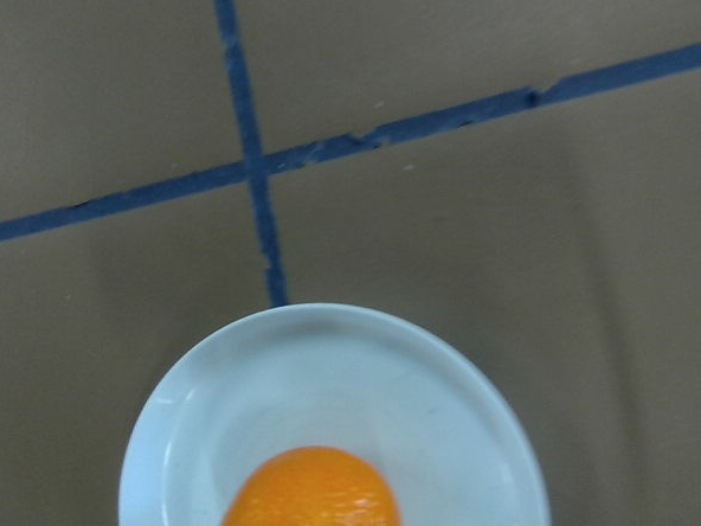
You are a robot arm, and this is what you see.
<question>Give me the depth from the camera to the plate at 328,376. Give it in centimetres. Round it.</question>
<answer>Roughly 25 cm.</answer>
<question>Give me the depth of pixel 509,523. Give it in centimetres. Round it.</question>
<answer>Roughly 23 cm.</answer>
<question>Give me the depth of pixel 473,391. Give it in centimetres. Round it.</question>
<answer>Roughly 23 cm.</answer>
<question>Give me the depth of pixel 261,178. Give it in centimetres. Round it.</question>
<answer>Roughly 26 cm.</answer>
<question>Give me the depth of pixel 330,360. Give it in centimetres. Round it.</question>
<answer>Roughly 25 cm.</answer>
